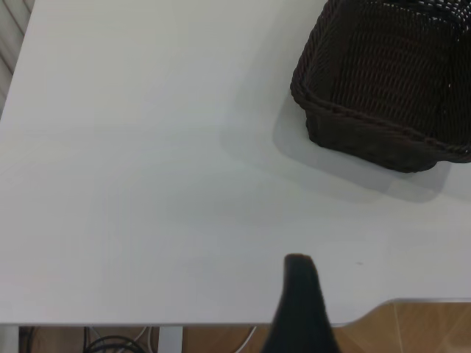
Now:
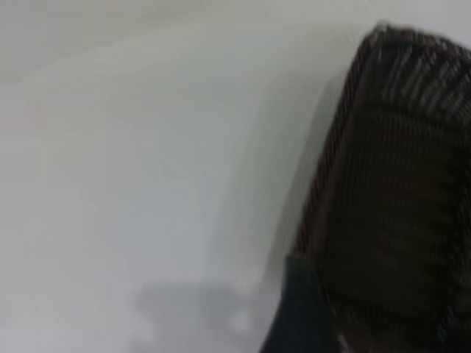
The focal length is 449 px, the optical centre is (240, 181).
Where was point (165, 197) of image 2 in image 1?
[198, 65]
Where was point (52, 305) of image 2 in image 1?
[100, 135]
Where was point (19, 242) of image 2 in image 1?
[77, 90]
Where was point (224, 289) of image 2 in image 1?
[245, 132]
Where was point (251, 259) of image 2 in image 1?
[269, 112]
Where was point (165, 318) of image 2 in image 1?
[194, 149]
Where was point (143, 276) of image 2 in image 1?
[177, 119]
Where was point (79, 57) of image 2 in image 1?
out of view
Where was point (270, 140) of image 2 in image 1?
[288, 29]
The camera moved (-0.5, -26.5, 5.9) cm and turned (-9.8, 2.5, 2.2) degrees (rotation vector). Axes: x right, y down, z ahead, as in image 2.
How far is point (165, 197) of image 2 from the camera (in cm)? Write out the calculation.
Same point in image 1: (198, 65)
Lens distortion: small
Without the rotation = (198, 65) rotated by (9.8, -2.5, -2.2) degrees = (169, -20)
Shift in y = -20 − 197 = -217 px
Pixels from centre = -20 − 181 = -201 px
Depth = (focal length × move down − pixels from centre × move ahead) / shift = (449 × (-26.5) − (-201) × 5.9) / (-217) = (-11898.5 − (-1185.9)) / (-217) = -10712.6 / (-217) = 49.4 cm
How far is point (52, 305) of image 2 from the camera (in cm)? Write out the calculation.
Same point in image 1: (100, 135)
Lens distortion: small
Without the rotation = (100, 135) rotated by (9.8, -2.5, -2.2) degrees = (70, 60)
Shift in y = 60 − 305 = -245 px
Pixels from centre = 60 − 181 = -121 px
Depth = (focal length × move down − pixels from centre × move ahead) / shift = (449 × (-26.5) − (-121) × 5.9) / (-245) = (-11898.5 − (-713.9)) / (-245) = -11184.6 / (-245) = 45.7 cm
